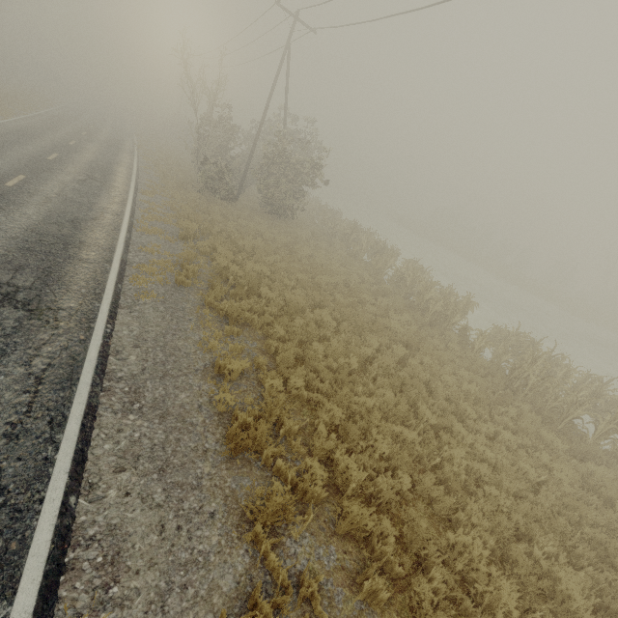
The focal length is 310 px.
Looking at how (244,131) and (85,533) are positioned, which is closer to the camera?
(85,533)

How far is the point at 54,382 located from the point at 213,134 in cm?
2273

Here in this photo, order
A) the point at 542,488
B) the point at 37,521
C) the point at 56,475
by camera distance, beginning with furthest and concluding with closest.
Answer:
the point at 542,488
the point at 56,475
the point at 37,521

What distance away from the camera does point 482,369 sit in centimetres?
1123

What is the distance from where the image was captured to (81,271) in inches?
315

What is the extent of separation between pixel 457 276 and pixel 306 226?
57.6 ft

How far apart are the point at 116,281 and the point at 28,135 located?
17.5 m

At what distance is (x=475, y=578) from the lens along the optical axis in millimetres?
4742

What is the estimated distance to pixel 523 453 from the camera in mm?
8016

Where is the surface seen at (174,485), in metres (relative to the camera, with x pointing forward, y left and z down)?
(4.50, 1.96, 2.57)

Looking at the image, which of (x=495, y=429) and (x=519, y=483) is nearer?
(x=519, y=483)

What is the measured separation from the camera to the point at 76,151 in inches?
736

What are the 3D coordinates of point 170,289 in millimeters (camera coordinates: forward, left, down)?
(9195, 4124, -589)

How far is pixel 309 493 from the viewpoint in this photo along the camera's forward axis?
490 cm

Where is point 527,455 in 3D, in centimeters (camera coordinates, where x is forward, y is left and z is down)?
(817, -578, 387)

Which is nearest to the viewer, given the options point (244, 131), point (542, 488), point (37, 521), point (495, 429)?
point (37, 521)

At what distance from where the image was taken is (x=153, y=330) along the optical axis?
729 cm

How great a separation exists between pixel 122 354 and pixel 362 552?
18.5 feet

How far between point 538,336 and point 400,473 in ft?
69.2

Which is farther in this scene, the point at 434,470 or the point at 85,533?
the point at 434,470
